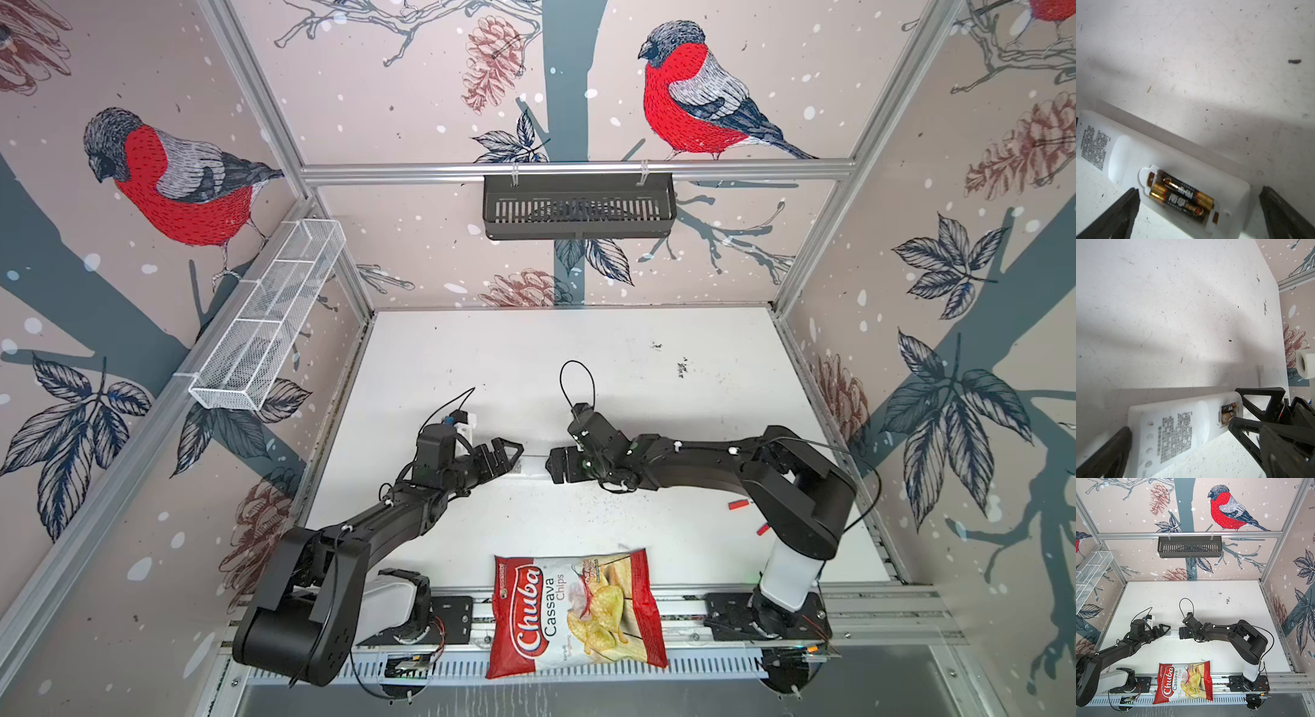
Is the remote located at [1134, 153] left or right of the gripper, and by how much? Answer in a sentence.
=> The horizontal offset in the image from the tool tip to the remote located at [1134, 153] is 5.7 centimeters to the left.
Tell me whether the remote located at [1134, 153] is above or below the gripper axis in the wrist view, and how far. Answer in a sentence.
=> In the eye-in-hand camera, the up/down gap between the gripper's aim and the remote located at [1134, 153] is 0.8 centimeters up.
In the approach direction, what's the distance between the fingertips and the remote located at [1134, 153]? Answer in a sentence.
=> Looking down the gripper's axis, the fingertips are behind the remote located at [1134, 153] by 3.1 centimeters.
